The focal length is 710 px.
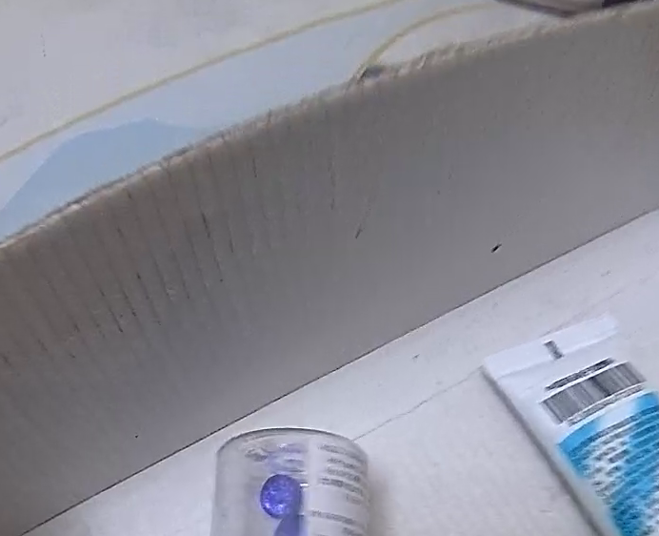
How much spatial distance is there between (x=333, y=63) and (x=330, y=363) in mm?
163

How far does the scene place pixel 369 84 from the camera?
0.489 ft

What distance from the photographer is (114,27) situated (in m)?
0.350

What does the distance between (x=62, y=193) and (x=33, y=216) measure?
1.6 cm

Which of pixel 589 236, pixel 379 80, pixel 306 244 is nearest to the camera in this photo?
pixel 379 80

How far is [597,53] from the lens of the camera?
0.584 feet

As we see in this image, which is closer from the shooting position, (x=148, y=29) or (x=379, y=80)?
(x=379, y=80)

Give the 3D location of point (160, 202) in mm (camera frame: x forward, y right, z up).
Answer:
(140, -33, 14)

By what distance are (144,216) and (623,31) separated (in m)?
0.133

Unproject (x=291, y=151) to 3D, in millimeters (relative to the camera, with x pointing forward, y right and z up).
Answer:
(150, -8, 25)

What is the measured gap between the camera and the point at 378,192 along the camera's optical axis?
175mm

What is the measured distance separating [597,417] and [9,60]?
0.323 m

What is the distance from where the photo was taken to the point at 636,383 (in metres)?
0.211

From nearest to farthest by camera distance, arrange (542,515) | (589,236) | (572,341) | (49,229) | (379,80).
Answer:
(49,229)
(379,80)
(542,515)
(572,341)
(589,236)

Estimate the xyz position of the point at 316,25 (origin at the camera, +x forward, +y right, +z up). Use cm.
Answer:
(34.6, -0.6, 12.3)

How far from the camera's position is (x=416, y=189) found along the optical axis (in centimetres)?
18.3

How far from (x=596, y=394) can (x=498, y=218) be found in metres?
0.062

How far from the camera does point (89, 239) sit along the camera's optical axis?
13.6 centimetres

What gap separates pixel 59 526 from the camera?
0.200m

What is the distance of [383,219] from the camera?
0.607 ft

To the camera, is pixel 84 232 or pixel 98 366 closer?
pixel 84 232

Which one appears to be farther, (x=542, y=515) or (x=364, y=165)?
(x=542, y=515)

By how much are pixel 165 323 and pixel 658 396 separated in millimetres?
168
